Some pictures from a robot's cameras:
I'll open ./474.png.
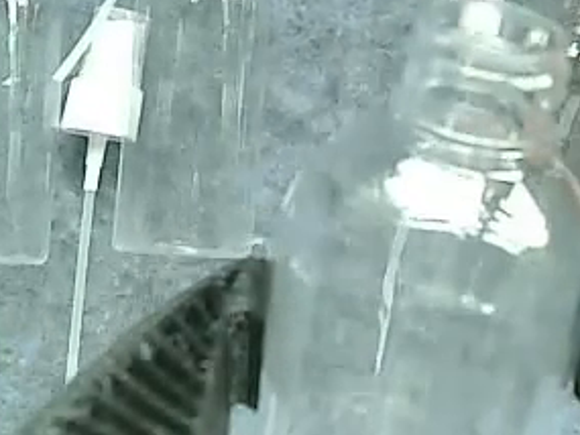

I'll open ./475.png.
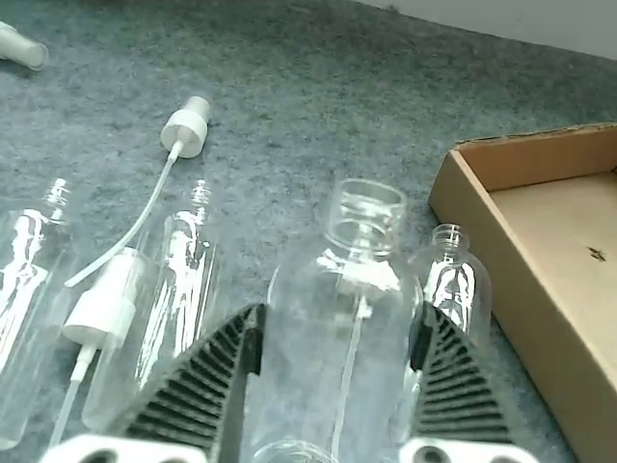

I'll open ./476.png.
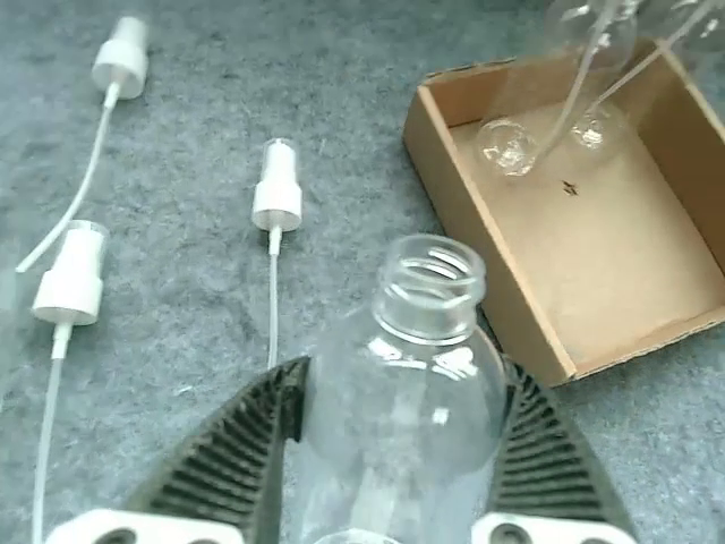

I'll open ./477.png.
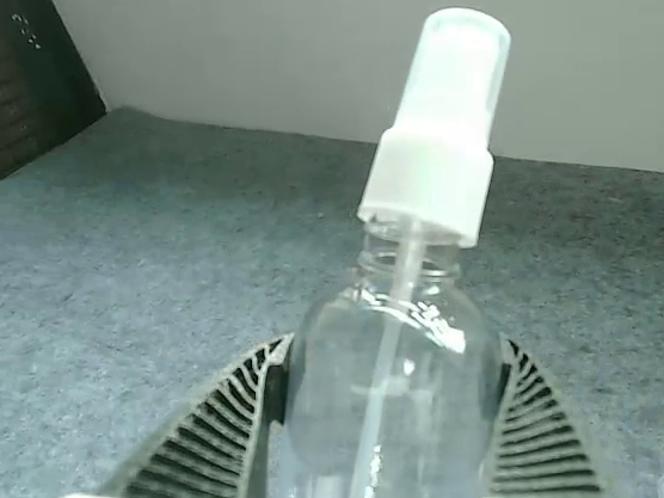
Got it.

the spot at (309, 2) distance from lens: 0.48 m
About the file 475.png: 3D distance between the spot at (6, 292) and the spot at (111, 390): 0.05 m
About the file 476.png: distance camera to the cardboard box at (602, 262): 0.27 m
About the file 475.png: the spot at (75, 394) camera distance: 0.17 m
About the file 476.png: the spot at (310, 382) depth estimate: 0.11 m
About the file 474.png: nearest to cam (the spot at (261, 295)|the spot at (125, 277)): The spot at (261, 295)
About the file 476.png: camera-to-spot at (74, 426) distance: 0.20 m
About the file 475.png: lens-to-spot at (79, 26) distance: 0.32 m
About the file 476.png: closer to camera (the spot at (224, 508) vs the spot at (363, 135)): The spot at (224, 508)
